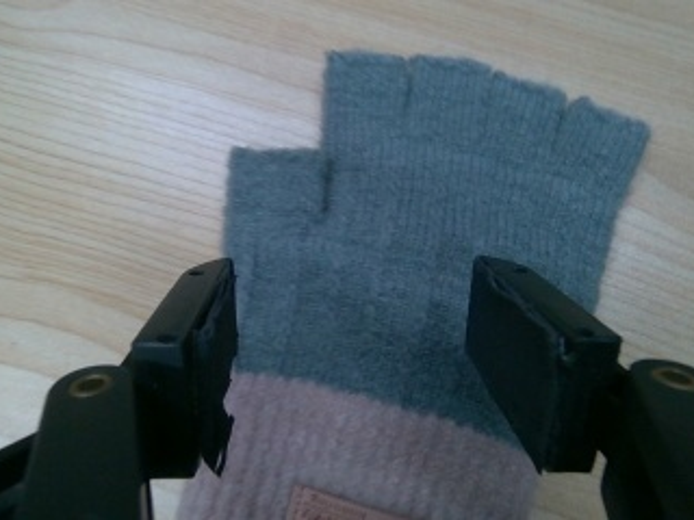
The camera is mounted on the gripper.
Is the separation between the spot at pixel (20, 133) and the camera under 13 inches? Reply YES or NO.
YES.
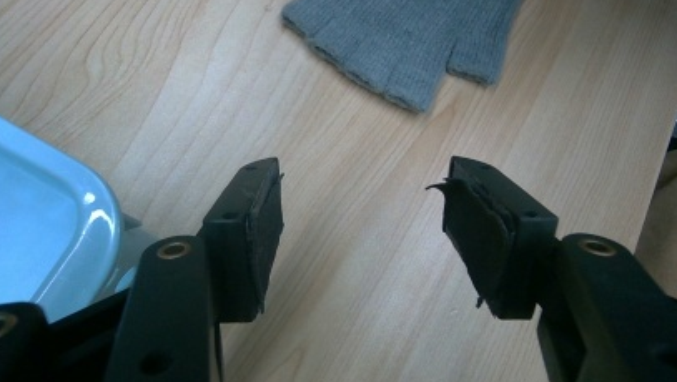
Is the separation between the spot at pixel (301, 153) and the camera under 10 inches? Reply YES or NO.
YES.
